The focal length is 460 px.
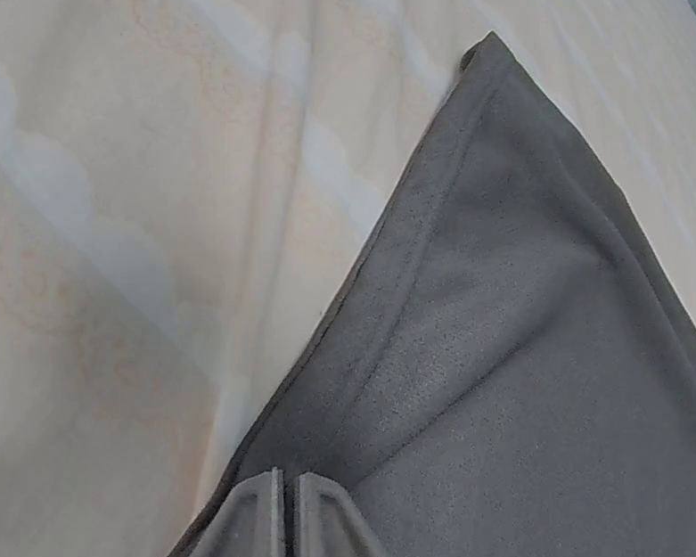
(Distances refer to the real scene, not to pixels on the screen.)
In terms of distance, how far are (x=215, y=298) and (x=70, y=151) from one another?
2.03 inches

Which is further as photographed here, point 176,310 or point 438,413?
point 438,413

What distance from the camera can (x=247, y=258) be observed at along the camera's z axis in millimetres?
119

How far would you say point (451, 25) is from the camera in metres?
0.201

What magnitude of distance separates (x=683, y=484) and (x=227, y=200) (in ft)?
1.003

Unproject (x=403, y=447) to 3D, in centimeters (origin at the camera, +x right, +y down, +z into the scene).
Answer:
(1.7, 5.0, 13.5)

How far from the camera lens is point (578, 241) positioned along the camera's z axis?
205 millimetres

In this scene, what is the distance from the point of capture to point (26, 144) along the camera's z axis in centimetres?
9.1

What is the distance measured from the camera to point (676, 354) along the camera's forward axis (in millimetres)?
238

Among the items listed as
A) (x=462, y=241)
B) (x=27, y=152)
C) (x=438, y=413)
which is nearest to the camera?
(x=27, y=152)

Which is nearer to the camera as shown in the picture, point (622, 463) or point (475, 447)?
point (475, 447)

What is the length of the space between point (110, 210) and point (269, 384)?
0.059 m

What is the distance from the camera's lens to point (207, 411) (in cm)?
10.6

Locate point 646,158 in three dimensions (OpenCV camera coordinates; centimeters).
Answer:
(22.4, -8.6, 31.0)

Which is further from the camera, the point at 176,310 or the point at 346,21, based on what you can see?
the point at 346,21

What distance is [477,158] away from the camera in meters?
0.178

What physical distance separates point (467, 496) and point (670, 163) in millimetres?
350

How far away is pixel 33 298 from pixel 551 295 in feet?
0.597

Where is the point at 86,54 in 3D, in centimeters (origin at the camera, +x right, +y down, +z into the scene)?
(-6.9, -6.0, 10.3)

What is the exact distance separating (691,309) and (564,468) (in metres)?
0.209

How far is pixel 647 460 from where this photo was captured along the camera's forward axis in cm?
21.7

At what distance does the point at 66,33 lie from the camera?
10.0 cm

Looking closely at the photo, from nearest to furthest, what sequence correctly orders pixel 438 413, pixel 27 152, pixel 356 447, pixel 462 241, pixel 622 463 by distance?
pixel 27 152
pixel 356 447
pixel 438 413
pixel 462 241
pixel 622 463
